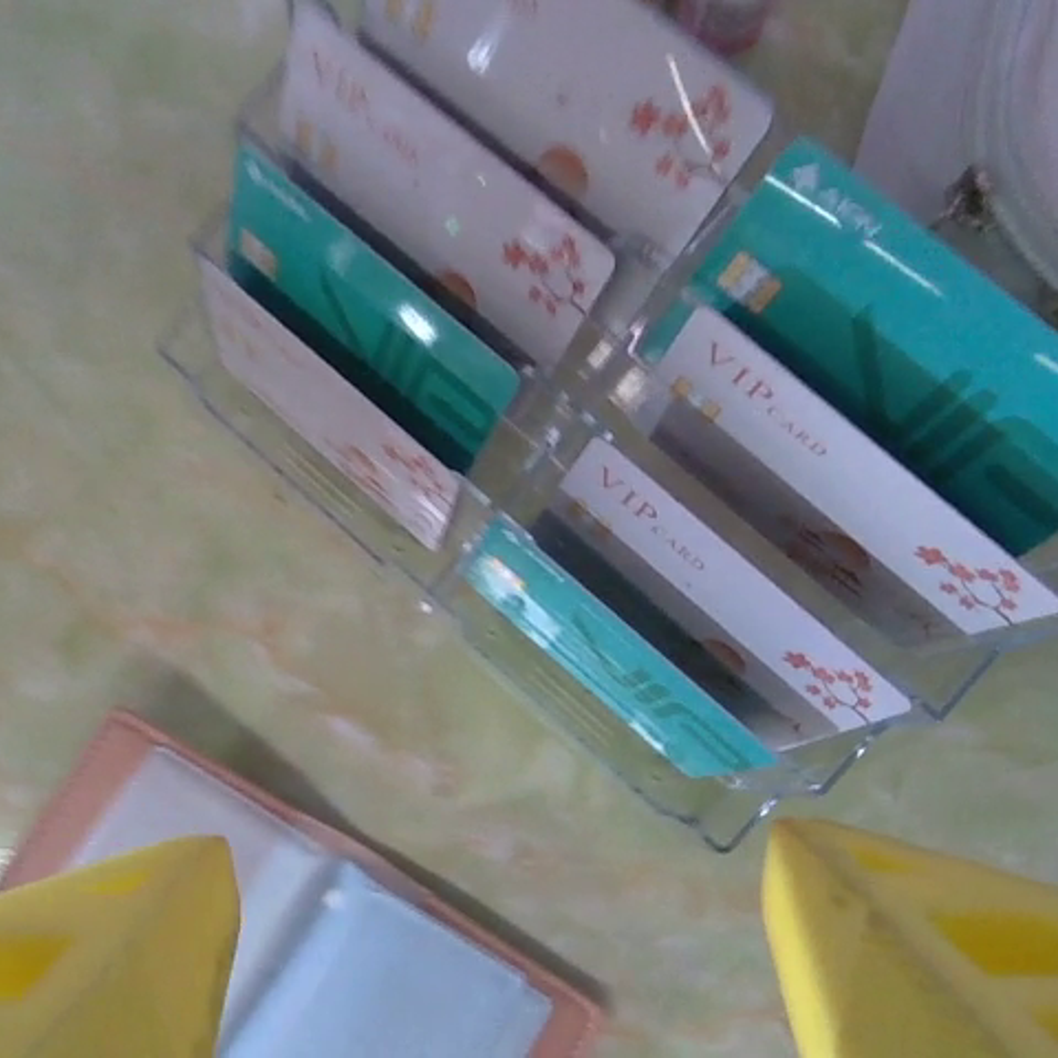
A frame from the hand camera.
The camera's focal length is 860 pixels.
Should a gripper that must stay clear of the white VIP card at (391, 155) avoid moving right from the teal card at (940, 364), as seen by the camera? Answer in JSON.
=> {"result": "no"}
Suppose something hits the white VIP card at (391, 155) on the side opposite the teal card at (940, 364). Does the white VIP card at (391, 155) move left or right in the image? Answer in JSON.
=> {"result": "right"}
